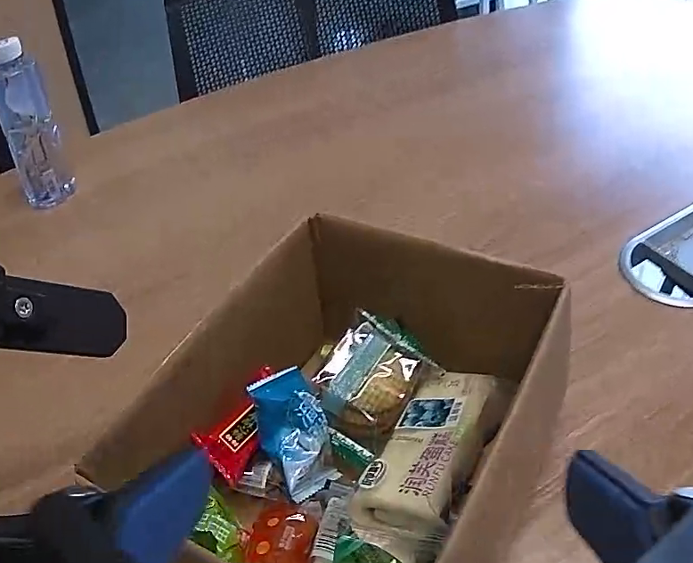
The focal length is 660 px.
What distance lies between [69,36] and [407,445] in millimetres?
1968

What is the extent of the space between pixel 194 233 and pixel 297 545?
35.2 cm

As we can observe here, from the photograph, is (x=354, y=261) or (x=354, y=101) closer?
(x=354, y=261)

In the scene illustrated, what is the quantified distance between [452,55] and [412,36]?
10.7 centimetres

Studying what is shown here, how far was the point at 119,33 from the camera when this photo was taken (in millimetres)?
1956

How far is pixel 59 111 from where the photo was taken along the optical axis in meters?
1.945

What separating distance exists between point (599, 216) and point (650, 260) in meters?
0.072

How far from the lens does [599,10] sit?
3.261ft

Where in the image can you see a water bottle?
(30,128)

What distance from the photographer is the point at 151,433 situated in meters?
0.298

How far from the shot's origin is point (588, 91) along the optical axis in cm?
74.3

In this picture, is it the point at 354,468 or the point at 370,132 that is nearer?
the point at 354,468

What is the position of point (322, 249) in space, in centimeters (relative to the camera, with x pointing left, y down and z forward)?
(1.4, -1.9, 40.0)

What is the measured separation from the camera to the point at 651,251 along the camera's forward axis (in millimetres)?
499

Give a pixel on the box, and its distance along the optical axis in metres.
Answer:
(536, 369), 0.283 metres

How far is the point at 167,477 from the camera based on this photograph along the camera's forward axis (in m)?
0.114

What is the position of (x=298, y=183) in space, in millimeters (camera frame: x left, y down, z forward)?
(46, -93, 633)

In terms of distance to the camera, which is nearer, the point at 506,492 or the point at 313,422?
the point at 506,492

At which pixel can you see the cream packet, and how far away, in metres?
(425, 462), 0.305 metres

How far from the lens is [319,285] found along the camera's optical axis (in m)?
0.417
